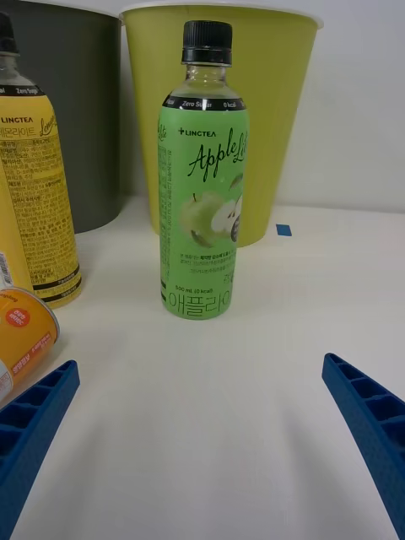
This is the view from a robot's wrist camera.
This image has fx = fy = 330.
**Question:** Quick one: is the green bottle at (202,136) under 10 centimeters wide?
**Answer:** yes

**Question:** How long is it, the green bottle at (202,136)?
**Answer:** around 203 millimeters

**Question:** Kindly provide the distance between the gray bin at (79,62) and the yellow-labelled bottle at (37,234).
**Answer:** around 188 millimeters

